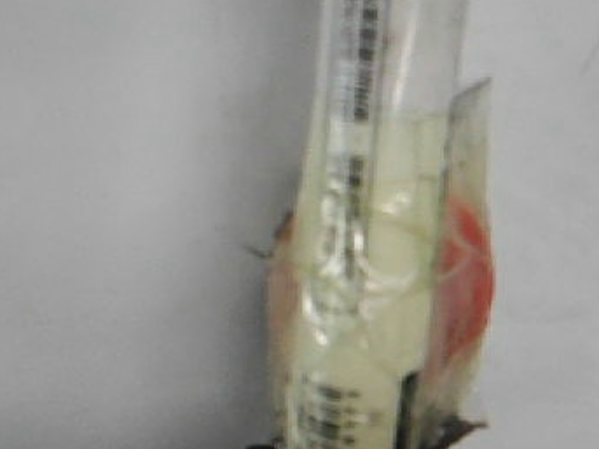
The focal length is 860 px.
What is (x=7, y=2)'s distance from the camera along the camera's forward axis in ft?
0.396

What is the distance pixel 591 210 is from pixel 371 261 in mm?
69

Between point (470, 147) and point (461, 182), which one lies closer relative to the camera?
point (461, 182)

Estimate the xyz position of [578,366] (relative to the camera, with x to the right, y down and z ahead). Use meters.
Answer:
(0.051, 0.026, 0.154)

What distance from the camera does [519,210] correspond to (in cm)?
14.1

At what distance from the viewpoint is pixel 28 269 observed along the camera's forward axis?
134mm

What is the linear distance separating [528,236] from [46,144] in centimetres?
7.8

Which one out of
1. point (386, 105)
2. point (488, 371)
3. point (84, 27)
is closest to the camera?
point (386, 105)

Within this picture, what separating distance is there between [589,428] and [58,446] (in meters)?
0.096

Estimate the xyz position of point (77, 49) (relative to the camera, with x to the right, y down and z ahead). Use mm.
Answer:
(-31, -24, 124)

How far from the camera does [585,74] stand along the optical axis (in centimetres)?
13.5

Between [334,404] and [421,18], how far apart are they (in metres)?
0.041

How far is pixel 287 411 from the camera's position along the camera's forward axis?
0.099m

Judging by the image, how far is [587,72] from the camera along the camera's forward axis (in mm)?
135

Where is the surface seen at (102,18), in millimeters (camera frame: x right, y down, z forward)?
(-27, -28, 123)

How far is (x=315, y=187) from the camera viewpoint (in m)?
0.091

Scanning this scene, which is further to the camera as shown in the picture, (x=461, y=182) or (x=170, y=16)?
(x=170, y=16)

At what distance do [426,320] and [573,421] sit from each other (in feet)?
0.261

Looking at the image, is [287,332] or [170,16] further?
[170,16]

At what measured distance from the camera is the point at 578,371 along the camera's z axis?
15.5cm

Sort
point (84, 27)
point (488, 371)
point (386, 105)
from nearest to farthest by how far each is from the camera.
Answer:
point (386, 105) → point (84, 27) → point (488, 371)

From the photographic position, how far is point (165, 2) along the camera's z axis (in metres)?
0.123

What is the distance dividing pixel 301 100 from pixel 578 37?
4.4cm
